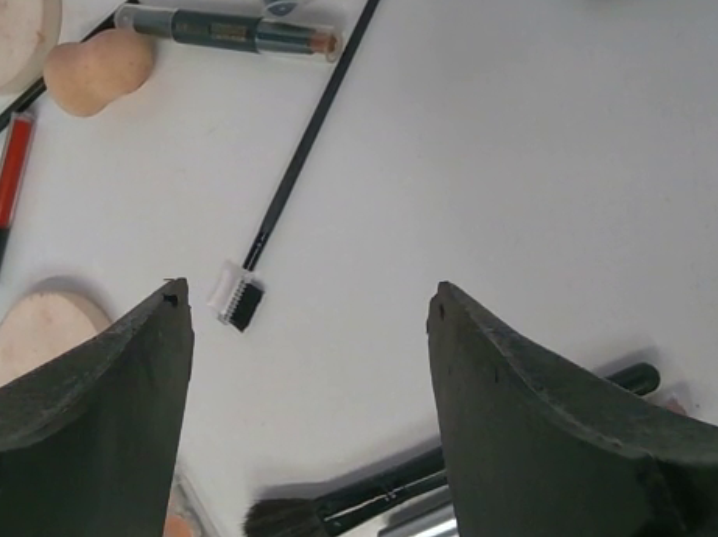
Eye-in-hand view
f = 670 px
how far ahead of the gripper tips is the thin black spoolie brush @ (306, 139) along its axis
14.0 cm.

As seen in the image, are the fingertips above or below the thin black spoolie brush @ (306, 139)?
Below.

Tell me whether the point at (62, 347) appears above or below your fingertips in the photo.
Below.

